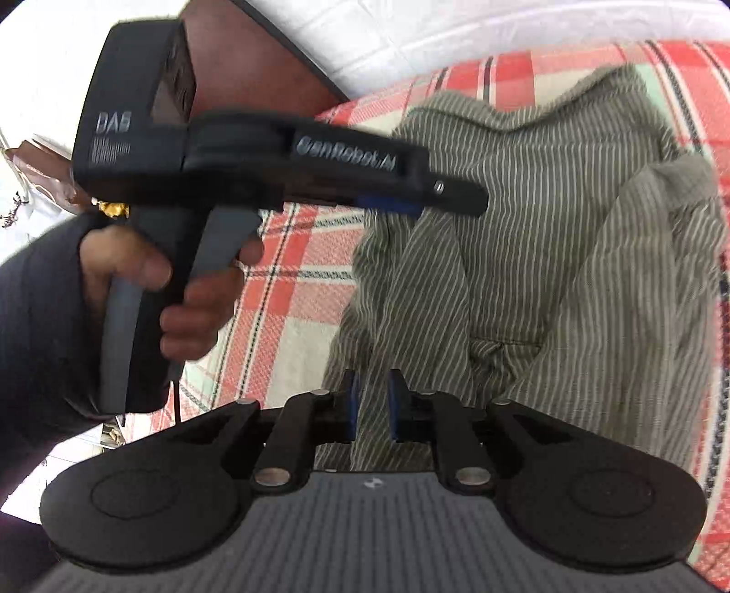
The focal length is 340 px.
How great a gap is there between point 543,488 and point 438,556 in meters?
0.025

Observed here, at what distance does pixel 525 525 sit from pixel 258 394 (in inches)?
9.67

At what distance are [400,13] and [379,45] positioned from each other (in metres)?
0.050

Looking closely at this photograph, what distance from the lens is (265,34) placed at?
282 mm

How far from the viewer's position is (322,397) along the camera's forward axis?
3.66 inches

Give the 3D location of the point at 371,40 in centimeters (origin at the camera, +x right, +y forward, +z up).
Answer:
(0.2, 28.8, 27.2)

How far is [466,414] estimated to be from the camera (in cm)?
8.2

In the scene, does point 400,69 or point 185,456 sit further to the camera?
point 400,69

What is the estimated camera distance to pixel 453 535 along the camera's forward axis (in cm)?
4.5

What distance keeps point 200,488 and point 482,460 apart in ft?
0.183

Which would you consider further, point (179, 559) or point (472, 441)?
point (472, 441)

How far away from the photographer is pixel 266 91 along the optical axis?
37.7cm

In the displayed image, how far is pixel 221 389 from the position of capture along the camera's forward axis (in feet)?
0.957

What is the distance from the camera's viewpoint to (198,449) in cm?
6.4

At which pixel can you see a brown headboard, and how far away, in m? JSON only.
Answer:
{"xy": [256, 69], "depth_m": 0.339}

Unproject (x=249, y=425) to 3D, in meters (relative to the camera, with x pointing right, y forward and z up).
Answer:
(-0.030, 0.078, -0.031)

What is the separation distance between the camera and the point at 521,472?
0.057 meters

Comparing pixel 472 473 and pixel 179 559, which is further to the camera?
pixel 472 473
